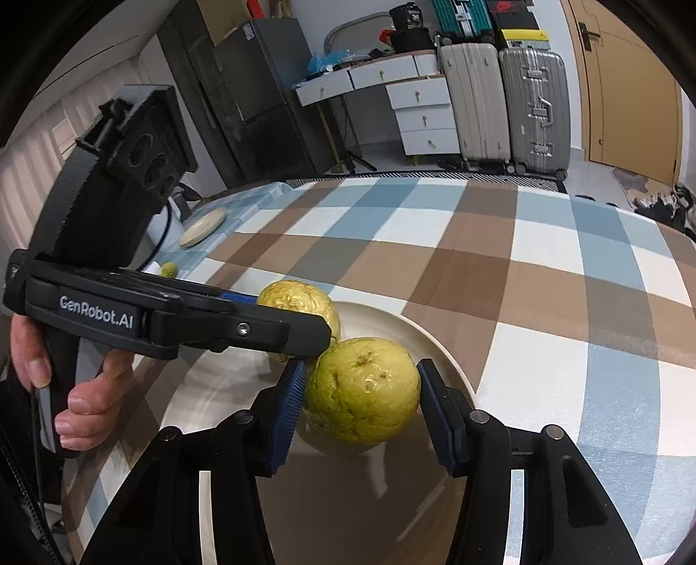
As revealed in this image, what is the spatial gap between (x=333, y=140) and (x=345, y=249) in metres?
1.95

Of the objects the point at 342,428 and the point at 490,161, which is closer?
the point at 342,428

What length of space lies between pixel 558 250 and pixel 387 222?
0.569ft

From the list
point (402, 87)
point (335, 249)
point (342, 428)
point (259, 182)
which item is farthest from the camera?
point (259, 182)

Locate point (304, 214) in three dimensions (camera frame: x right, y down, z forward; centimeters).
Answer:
(-7.8, -12.1, 35.1)

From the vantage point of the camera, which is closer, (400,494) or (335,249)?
(400,494)

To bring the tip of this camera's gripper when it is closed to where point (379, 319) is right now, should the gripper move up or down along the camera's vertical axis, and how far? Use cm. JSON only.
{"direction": "up", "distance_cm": 2.6}

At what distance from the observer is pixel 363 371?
0.10 meters

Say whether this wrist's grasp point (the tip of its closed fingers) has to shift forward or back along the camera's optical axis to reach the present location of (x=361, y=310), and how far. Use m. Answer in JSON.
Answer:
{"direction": "forward", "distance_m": 0.033}

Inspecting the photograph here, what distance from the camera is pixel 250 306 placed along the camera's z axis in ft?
0.34

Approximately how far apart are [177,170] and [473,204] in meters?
0.27

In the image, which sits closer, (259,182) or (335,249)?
(335,249)

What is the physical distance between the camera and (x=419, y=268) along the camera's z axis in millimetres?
211

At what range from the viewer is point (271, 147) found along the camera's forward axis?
5.882 feet

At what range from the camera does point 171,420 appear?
0.457 feet

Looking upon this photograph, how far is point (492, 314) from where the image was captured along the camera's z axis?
16.1 cm

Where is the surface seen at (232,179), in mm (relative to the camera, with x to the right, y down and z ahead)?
(-1353, -1289, 2381)

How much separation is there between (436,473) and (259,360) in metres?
0.14

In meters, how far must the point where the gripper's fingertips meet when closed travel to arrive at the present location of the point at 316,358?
0.03

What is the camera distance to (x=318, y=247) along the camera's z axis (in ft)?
0.91

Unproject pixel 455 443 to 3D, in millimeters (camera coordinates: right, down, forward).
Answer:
(28, 42, 67)

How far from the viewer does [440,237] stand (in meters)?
0.23

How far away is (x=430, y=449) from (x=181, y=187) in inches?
78.72

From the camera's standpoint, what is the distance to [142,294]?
58 mm

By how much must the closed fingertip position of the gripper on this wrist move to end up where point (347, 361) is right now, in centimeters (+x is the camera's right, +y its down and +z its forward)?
(-0.6, -1.3, -2.8)

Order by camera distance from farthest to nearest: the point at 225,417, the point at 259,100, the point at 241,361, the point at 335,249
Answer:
the point at 259,100 > the point at 335,249 > the point at 241,361 > the point at 225,417

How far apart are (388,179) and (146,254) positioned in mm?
1157
